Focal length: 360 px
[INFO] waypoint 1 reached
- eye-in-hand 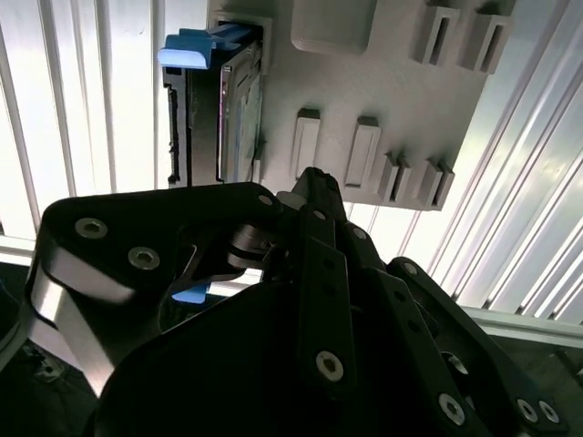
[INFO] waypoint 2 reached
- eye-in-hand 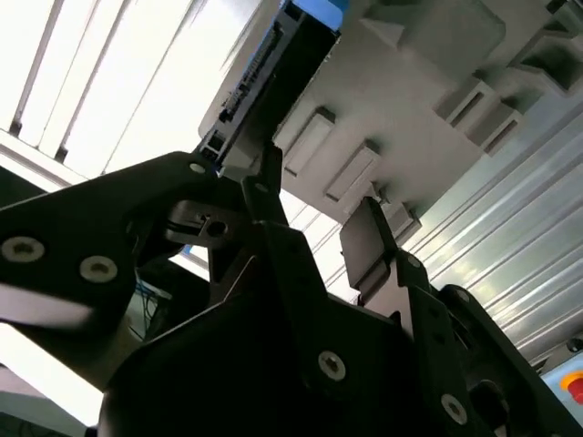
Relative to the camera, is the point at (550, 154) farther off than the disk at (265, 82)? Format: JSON {"value": true}
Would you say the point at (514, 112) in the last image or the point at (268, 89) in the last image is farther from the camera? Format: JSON {"value": "point at (514, 112) in the last image"}
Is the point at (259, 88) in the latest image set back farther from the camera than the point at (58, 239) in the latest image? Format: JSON {"value": true}
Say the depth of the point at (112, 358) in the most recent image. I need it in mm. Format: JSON {"value_mm": 65}
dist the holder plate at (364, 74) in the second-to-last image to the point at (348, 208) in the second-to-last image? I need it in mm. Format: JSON {"value_mm": 119}
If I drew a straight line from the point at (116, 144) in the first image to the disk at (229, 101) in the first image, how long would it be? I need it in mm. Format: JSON {"value_mm": 208}
